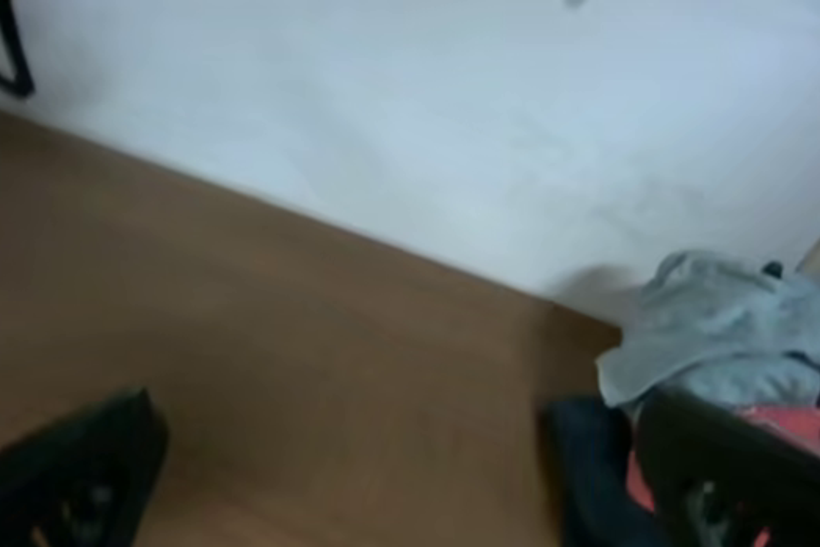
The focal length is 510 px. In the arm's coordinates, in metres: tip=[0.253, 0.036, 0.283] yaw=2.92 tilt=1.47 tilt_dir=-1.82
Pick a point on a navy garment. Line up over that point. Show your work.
Navy garment: at (613, 533)
Spot straight below the gripper: below the picture
Offset right in the picture ≈ 0.206 m
Offset up in the picture ≈ 0.150 m
Picture right, in the arm's axes = (cos(yaw), sin(yaw)) = (cos(2.92), sin(2.92)) = (-0.976, 0.220)
Picture up, in the arm's axes = (-sin(yaw), cos(yaw)) = (-0.220, -0.976)
Move = offset right × picture right + offset up × picture up = 0.206 × (-0.976, 0.220) + 0.150 × (-0.220, -0.976) = (-0.234, -0.101) m
Target = tip + move = (0.253, 0.036) + (-0.234, -0.101) = (0.019, -0.065) m
Distance to move = √((-0.234)² + (-0.101)²) = 0.255 m
Lined up before the move (within 0.02 m)? 0.255 ≥ 0.02, so no
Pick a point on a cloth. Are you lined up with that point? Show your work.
Cloth: at (742, 336)
Spot straight below the gripper: below the picture
Offset right in the picture ≈ 0.270 m
Offset up in the picture ≈ 0.228 m
Picture right, in the arm's axes = (cos(yaw), sin(yaw)) = (cos(2.92), sin(2.92)) = (-0.976, 0.220)
Picture up, in the arm's axes = (-sin(yaw), cos(yaw)) = (-0.220, -0.976)
Move = offset right × picture right + offset up × picture up = 0.270 × (-0.976, 0.220) + 0.228 × (-0.220, -0.976) = (-0.314, -0.163) m
Target = tip + move = (0.253, 0.036) + (-0.314, -0.163) = (-0.061, -0.127) m
Distance to move = √((-0.314)² + (-0.163)²) = 0.354 m
Lined up (within 0.02 m)? 0.354 ≥ 0.02, so no
